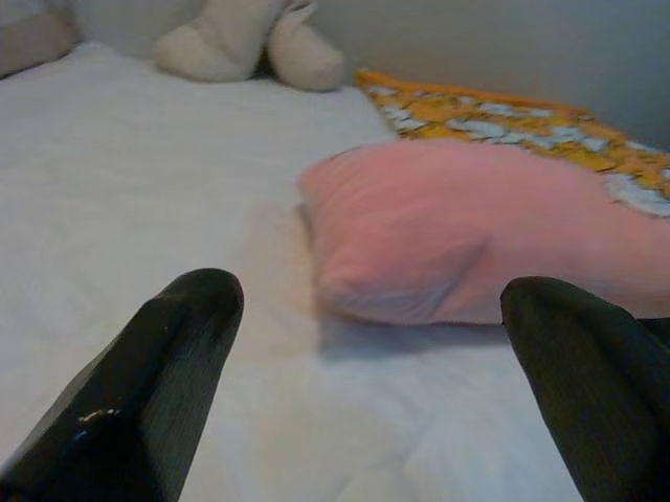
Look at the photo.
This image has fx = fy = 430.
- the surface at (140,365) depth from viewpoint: 6.2 centimetres.
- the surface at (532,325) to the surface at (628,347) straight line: 2.5 centimetres.
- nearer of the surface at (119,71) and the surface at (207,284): The surface at (207,284).
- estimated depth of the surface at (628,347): 6.7 centimetres.
